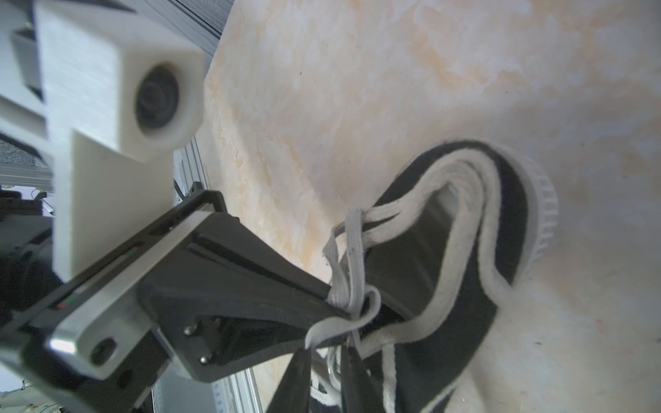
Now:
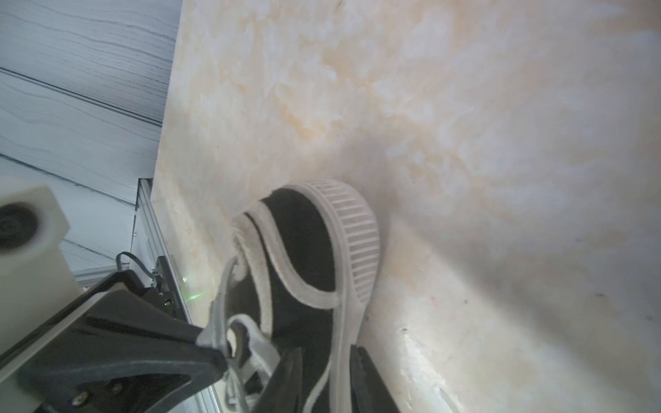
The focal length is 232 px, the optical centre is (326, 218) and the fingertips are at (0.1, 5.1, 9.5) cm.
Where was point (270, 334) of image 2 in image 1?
[441, 321]
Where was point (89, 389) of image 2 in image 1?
[201, 320]
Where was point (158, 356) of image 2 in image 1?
[287, 304]
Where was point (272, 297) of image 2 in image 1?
[462, 281]
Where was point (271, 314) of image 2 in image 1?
[453, 300]
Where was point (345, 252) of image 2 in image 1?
[536, 244]
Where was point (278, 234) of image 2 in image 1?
[496, 205]
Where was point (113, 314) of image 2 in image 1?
[228, 240]
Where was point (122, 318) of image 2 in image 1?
[239, 248]
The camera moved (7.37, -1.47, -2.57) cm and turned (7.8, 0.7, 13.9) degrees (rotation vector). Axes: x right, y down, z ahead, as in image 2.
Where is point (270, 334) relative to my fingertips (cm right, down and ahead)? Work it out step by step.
Same point in image 1: (441, 321)
Lens distortion: small
Corrected for the turn = (441, 321) rotated by (-7.8, -0.7, -13.9) degrees = (471, 327)
Parallax in x = 471 - 270 = 201 px
Pixels from centre = 471 - 326 = 145 px
Depth = (focal length * move right - pixels from centre * move ahead) / parallax = (232 * 7.37 - 145 * (-2.57)) / 201 = (1709.84 - (-372.65)) / 201 = 2082.49 / 201 = 10.4 cm
Right of the camera ≈ -2.5 cm
Down from the camera ≈ 4.8 cm
From the fingertips = (right, down, depth) - fingertips = (-2.5, 4.8, 10.4) - (0.1, 5.1, 9.5) = (-2.6, -0.3, 0.9) cm
Would the fingertips close on that exact spot? maybe
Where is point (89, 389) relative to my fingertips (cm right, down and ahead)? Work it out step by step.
Same point in image 1: (201, 320)
Lens distortion: small
Corrected for the turn = (201, 320) rotated by (-7.8, -0.7, -13.9) degrees = (222, 392)
Parallax in x = 222 - 89 = 133 px
Pixels from centre = 222 - 326 = -104 px
Depth = (focal length * move right - pixels from centre * move ahead) / parallax = (232 * 7.37 - (-104) * (-2.57)) / 133 = (1709.84 - 267.28) / 133 = 1442.56 / 133 = 10.8 cm
Right of the camera ≈ -11.1 cm
Down from the camera ≈ 7.4 cm
From the fingertips = (right, down, depth) - fingertips = (-11.1, 7.4, 10.8) - (0.1, 5.1, 9.5) = (-11.2, 2.3, 1.3) cm
Would the fingertips close on that exact spot? no
